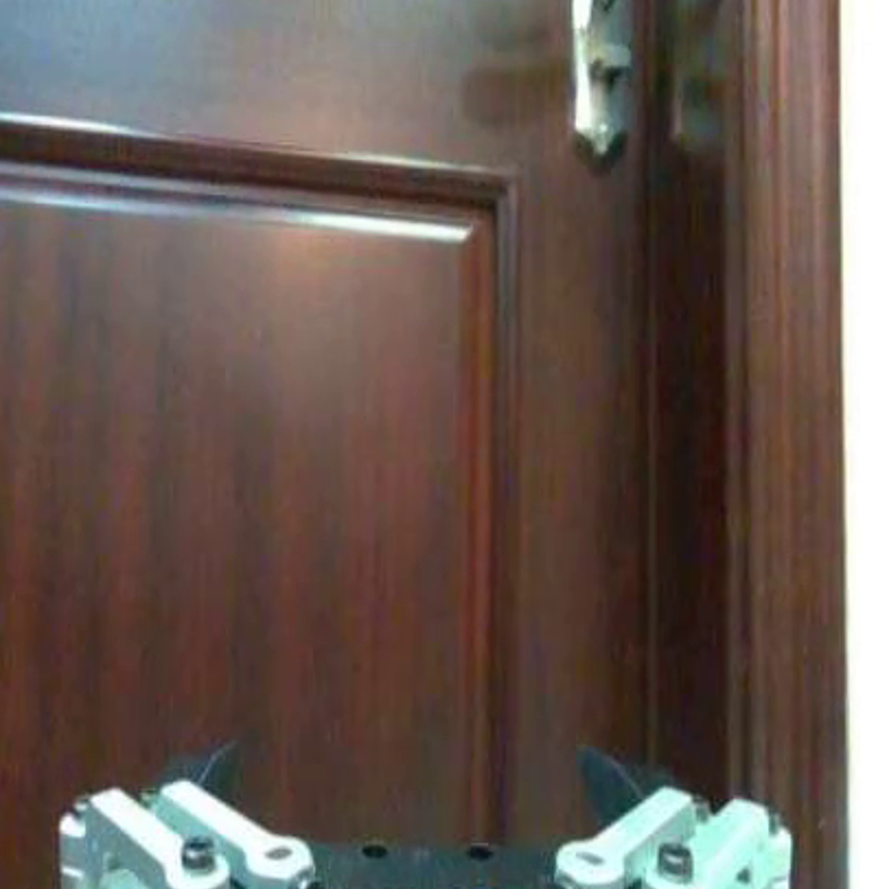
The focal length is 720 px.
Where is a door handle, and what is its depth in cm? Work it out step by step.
Position in the image: (607, 86)
Opposite edges: (574, 76), (629, 76)
Apparent span = 629 − 574 = 55 px
Actual span ≈ 4.5 cm
Distance from the camera = focal length × actual span ÷ apparent span = 720 × 4.5 ÷ 55 = 58.9 cm
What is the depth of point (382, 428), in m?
0.565
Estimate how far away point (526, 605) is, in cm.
57.8
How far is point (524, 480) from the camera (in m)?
0.581
